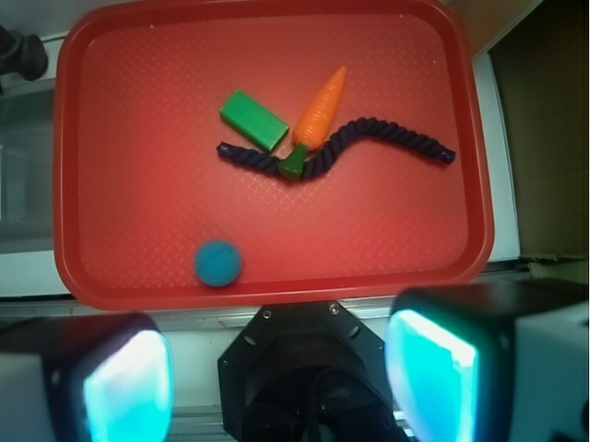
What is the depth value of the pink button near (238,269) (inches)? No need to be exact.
I can't tell, because I don't see any pink button.
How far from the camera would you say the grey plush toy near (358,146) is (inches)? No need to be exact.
I don't see a grey plush toy.
whats closer to the camera the blue ball near (218,263) or the surface at (424,258)
It looks like the blue ball near (218,263) is nearer.
What is the distance between the camera and the surface at (29,107) (inches)? No need to be exact.
11 inches from the camera.
From the camera, how far is the red tray near (277,291) (inches)? No need to be exact.
Its depth is about 11 inches.
